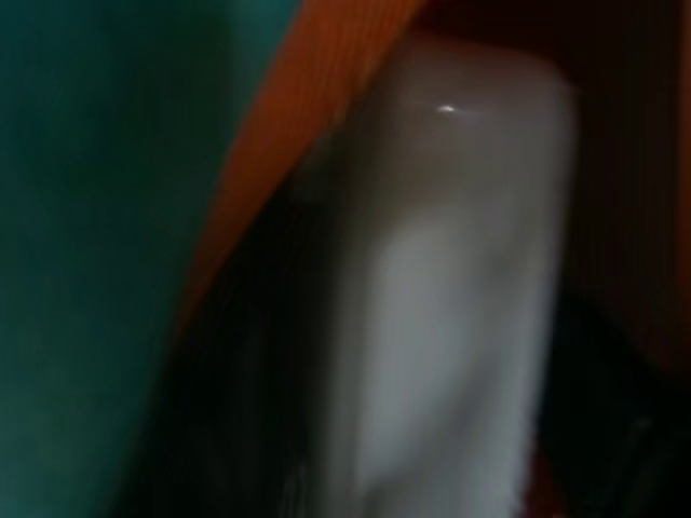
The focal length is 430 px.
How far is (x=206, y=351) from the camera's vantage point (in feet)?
0.181

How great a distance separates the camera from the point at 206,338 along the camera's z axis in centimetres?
5.6

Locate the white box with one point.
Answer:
[455,280]

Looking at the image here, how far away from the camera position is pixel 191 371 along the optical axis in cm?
5.4

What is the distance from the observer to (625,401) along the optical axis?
0.060 metres

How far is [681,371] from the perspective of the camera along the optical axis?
0.205ft
